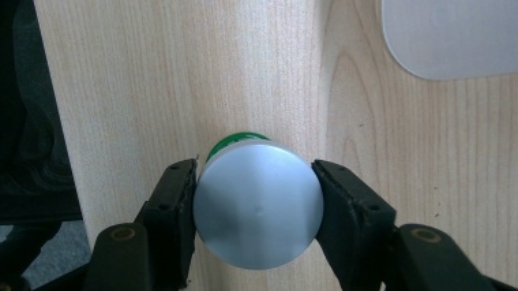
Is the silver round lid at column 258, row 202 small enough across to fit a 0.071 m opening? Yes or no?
Yes.
